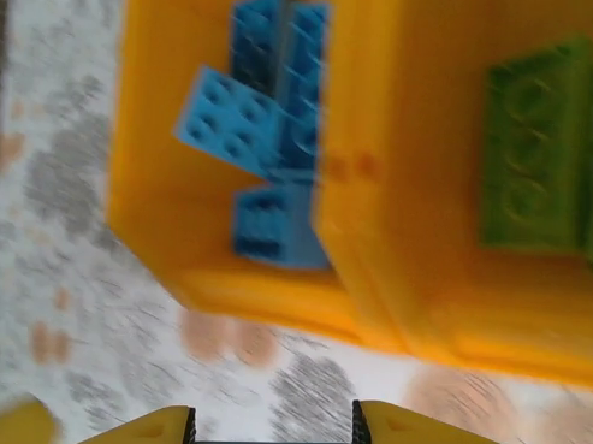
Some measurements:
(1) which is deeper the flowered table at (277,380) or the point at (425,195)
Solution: My answer is the flowered table at (277,380).
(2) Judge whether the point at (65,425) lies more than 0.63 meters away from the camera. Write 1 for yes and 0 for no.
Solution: 0
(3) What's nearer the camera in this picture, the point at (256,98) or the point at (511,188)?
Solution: Should be the point at (511,188).
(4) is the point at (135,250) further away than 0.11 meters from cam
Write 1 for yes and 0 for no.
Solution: 1
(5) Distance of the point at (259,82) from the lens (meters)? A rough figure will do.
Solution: Depth: 0.23 meters.
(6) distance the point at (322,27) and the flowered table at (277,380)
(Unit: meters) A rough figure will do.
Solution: roughly 0.16 meters
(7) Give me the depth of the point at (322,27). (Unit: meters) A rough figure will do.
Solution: I'd say 0.17 meters.
